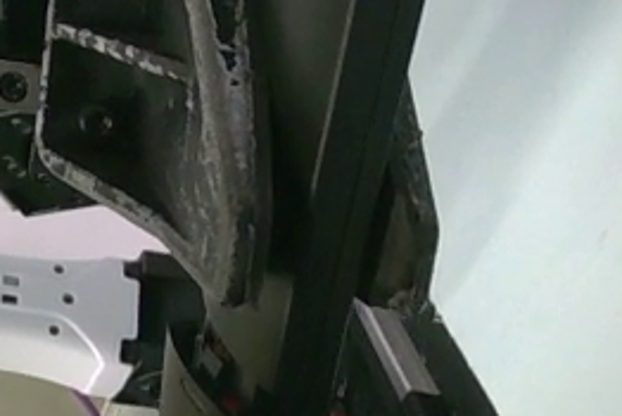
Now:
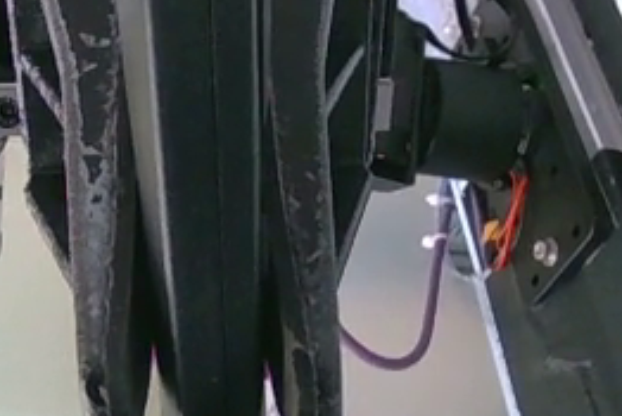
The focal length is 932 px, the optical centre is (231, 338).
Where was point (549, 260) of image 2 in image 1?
out of view
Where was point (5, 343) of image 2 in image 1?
out of view
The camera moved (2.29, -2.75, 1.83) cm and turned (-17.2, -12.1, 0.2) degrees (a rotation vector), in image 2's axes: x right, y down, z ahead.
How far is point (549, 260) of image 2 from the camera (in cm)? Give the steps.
Same point in image 1: out of view, so can't triangulate
Depth ≈ 46.5 cm
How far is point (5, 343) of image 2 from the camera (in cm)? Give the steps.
Same point in image 1: out of view, so can't triangulate
Depth ≈ 162.5 cm
